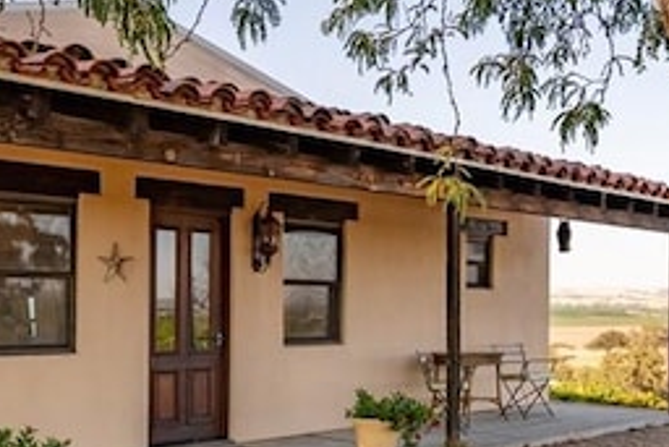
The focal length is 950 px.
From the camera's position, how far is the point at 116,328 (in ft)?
24.2

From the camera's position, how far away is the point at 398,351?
9.95 metres

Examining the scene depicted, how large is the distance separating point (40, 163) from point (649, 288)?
7857 mm

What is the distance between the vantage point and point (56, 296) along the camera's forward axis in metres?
7.07

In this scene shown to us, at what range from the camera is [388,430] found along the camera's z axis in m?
7.34

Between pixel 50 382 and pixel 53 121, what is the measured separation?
2.35 metres

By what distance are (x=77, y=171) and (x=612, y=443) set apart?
18.8ft

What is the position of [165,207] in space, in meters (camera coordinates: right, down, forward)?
(-1.41, -0.12, 7.83)

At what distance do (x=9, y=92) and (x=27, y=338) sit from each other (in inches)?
91.5

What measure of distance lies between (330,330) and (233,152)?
327 centimetres

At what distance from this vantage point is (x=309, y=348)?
29.5 feet

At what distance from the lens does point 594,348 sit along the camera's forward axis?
2640cm

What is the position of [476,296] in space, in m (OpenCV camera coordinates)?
(1.60, 0.85, 10.98)

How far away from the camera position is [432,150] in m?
7.78

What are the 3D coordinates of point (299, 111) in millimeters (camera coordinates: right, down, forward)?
(-260, -767, 6716)

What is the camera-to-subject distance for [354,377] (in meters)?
9.45

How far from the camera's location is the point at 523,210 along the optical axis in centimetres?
907

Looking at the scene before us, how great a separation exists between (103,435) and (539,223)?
21.8 feet
